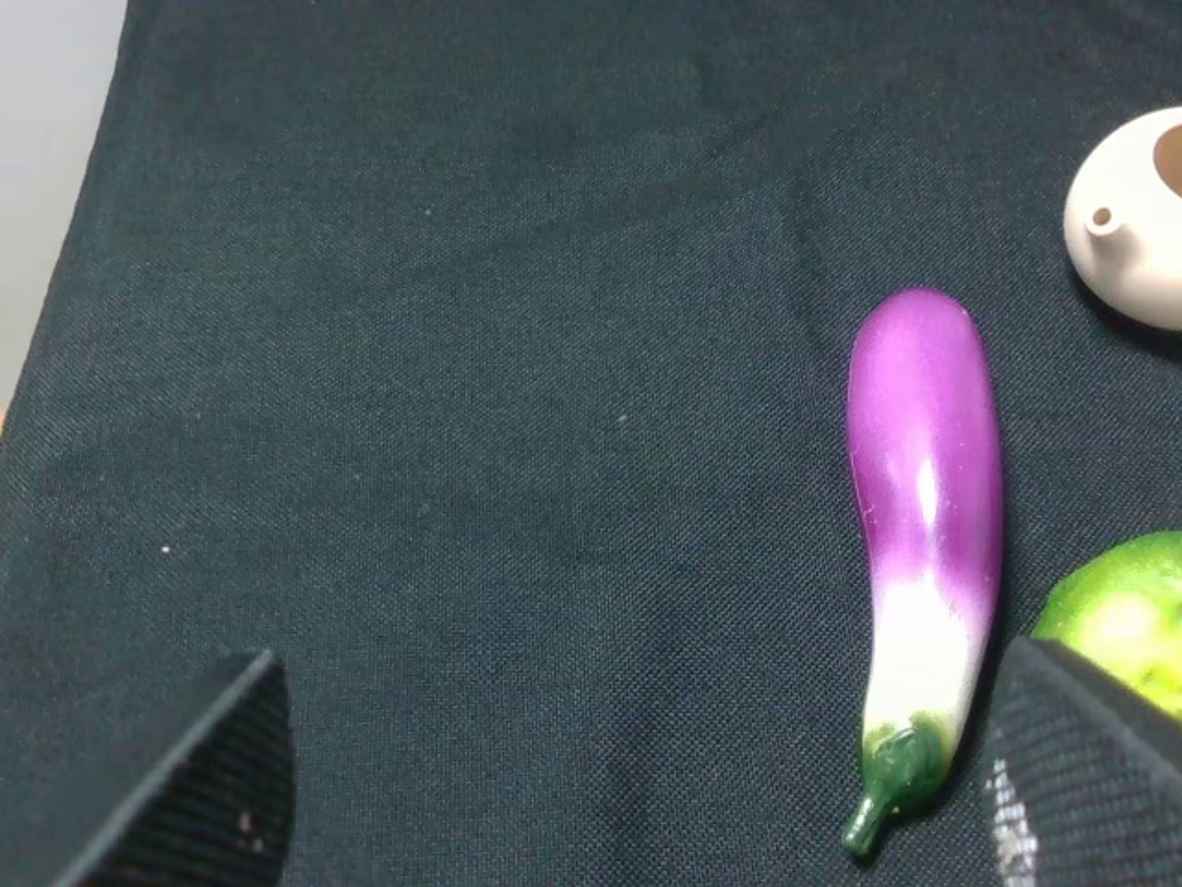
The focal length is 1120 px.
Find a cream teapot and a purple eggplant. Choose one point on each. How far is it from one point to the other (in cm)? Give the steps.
Cream teapot: pixel (1138, 213), depth: about 40.2 cm
Purple eggplant: pixel (922, 499), depth: about 35.6 cm
Offset across the image: about 13.3 cm
Depth offset = 40.2 - 35.6 = 4.6 cm
Straight-line distance = sqrt(offset across the image^2 + depth offset^2) = sqrt(13.3^2 + 4.6^2) = 14.1 cm
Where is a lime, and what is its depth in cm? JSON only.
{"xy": [1127, 608], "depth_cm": 32.3}
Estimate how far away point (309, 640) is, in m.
0.38
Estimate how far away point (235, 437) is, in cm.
42.2
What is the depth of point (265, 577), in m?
0.39
